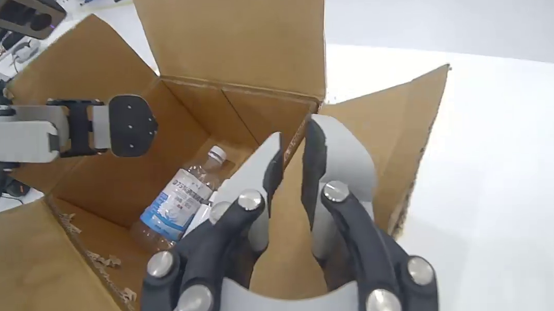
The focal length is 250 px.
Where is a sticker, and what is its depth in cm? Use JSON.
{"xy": [172, 211], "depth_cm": 35.2}
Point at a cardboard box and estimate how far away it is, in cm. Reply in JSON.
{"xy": [241, 61], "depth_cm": 28.2}
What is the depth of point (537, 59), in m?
1.041
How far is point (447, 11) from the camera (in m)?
1.408
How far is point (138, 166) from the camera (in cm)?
40.0
